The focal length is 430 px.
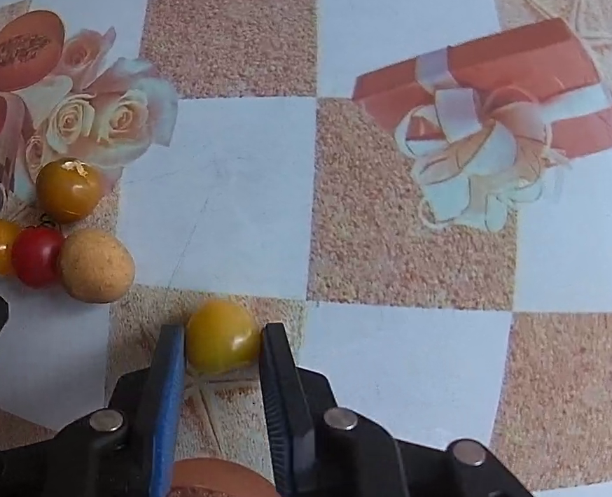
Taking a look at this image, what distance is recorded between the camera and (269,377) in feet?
0.318

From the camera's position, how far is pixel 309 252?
0.130m

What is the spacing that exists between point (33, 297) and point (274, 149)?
0.346 ft

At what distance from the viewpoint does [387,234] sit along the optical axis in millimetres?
128

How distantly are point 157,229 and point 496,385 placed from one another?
0.121 meters

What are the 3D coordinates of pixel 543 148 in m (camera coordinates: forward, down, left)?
(0.124, -0.031, -0.080)

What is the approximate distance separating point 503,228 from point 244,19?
0.111 metres

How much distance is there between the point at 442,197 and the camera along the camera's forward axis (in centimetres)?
12.7

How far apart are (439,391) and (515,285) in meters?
0.040

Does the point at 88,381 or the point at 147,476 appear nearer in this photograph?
the point at 147,476

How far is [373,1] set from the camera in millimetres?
132

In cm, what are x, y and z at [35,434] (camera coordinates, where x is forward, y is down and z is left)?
(13.6, 7.7, 10.4)

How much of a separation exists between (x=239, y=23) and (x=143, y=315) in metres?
0.107

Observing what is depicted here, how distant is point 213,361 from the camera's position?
113 millimetres

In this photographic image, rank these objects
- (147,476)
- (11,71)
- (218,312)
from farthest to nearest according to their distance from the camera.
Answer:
(11,71) → (218,312) → (147,476)

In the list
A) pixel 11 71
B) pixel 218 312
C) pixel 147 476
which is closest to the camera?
pixel 147 476

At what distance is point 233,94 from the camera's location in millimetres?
134

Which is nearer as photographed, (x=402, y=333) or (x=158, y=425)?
(x=158, y=425)

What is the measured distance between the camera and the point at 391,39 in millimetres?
131

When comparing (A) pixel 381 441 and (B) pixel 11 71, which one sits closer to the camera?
(A) pixel 381 441

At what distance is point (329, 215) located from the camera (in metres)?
0.130

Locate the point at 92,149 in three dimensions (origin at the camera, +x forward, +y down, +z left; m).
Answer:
(0.138, -0.036, 0.076)

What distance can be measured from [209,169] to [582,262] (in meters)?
0.128
